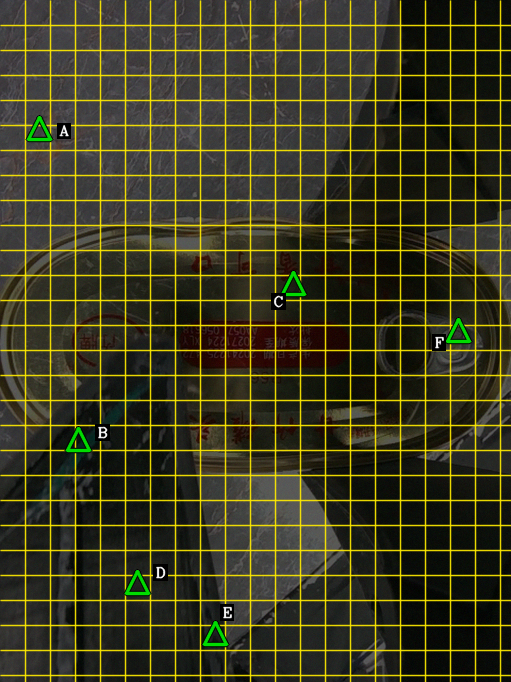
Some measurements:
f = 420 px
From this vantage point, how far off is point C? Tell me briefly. Measured from the camera, point C is 11.8 centimeters away.
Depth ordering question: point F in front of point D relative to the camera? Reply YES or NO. NO
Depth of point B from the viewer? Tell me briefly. Point B appears at a camera distance of 7.8 centimeters.
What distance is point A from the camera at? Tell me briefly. The camera is separated from point A by 24.6 centimeters.
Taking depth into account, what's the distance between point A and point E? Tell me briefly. Measured point to point, point A and point E are 27.8 centimeters apart.
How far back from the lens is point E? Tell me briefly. Point E lies at roughly 6.8 centimeters from the camera.
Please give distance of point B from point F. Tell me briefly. The segment joining point B and point F has a length of 10.3 centimeters.
